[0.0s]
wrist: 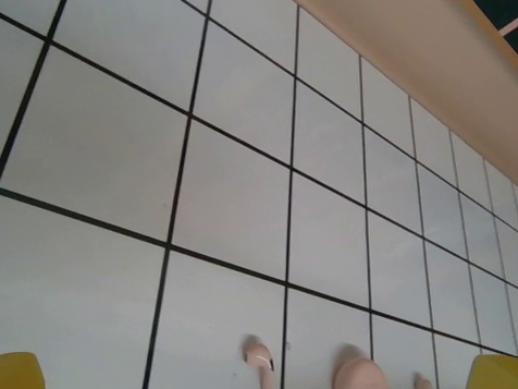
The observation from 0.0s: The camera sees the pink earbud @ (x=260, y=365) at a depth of 273 mm.
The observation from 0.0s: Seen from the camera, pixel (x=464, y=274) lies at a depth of 509 mm.
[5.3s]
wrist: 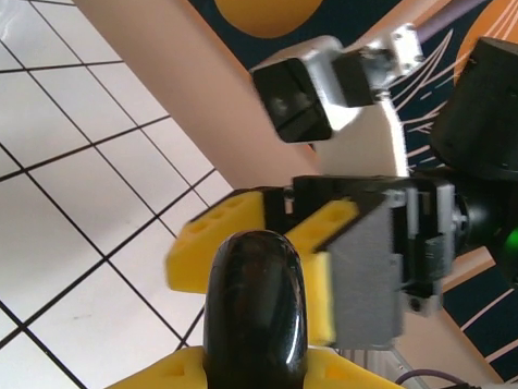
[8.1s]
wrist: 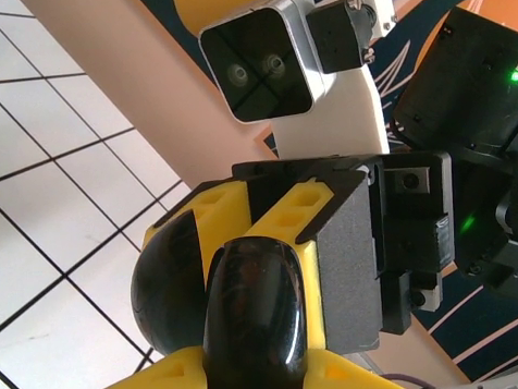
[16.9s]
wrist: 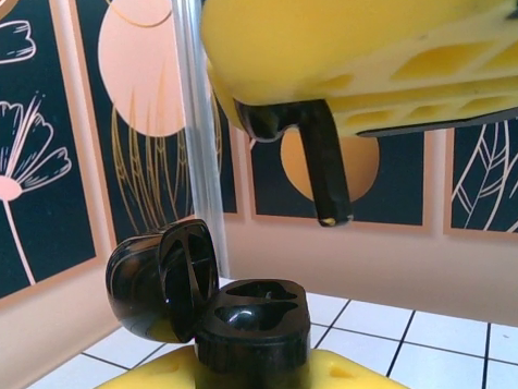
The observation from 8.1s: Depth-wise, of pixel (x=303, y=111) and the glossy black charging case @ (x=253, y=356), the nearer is the glossy black charging case @ (x=253, y=356).
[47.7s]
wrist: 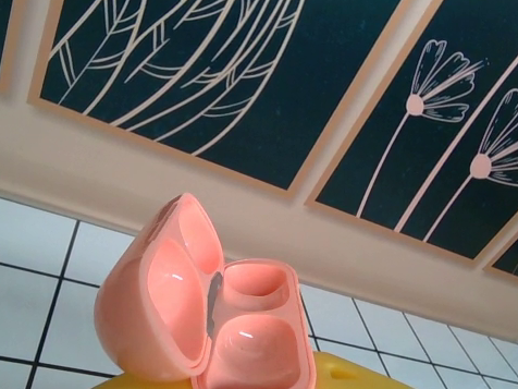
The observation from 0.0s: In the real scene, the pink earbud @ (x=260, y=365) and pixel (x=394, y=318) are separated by 170 mm, point to point.
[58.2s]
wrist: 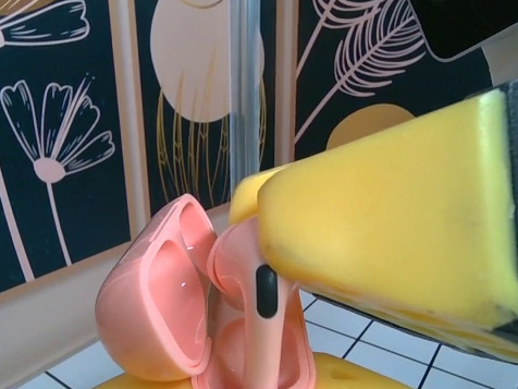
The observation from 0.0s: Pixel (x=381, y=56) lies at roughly 546 mm from the camera.
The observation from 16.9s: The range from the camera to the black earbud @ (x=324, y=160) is 66 mm.
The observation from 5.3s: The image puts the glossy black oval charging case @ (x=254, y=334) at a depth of 73 mm.
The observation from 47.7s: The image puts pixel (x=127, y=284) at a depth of 65 mm.
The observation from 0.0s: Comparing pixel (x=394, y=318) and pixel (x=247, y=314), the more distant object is pixel (x=394, y=318).
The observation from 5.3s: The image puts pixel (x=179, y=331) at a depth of 379 mm.
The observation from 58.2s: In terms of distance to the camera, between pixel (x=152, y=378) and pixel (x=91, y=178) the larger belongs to pixel (x=91, y=178).
